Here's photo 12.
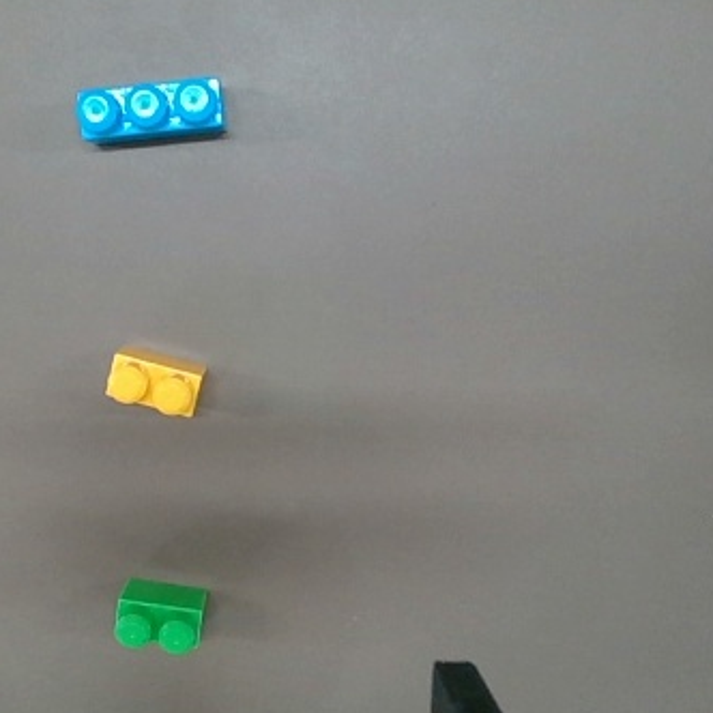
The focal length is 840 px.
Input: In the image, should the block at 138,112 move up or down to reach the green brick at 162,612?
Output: Down.
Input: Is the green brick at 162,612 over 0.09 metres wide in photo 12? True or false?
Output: False.
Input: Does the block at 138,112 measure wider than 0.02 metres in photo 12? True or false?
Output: True.
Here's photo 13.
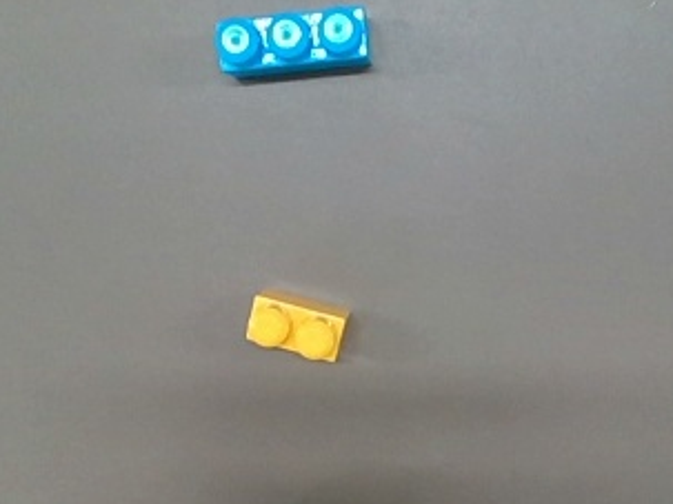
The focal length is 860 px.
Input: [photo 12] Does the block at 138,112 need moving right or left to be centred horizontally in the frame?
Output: Right.
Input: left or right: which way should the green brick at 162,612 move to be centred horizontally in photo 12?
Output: Right.
